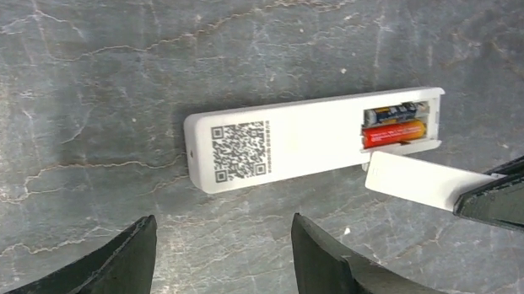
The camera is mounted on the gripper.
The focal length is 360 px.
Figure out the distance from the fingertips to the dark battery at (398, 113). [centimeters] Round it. About 12 cm.
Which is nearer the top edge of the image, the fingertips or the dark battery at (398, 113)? The dark battery at (398, 113).
